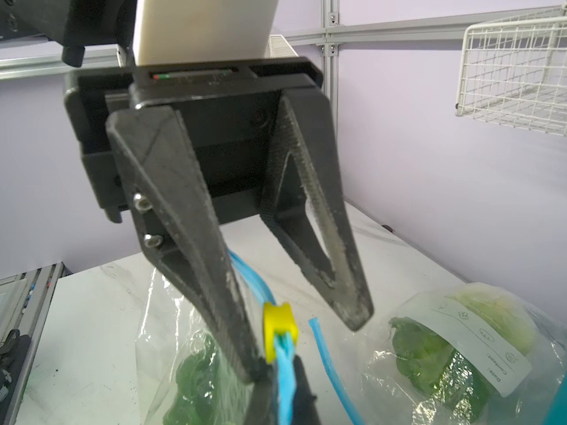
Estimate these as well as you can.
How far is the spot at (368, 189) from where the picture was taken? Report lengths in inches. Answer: 30.7 inches
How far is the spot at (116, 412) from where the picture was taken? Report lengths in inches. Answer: 15.8 inches
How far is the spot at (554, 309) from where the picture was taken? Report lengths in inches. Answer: 17.8 inches
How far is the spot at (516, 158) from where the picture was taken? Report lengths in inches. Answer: 17.6 inches
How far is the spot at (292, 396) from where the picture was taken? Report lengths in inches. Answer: 3.0 inches
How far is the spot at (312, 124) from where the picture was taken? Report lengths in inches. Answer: 4.5 inches
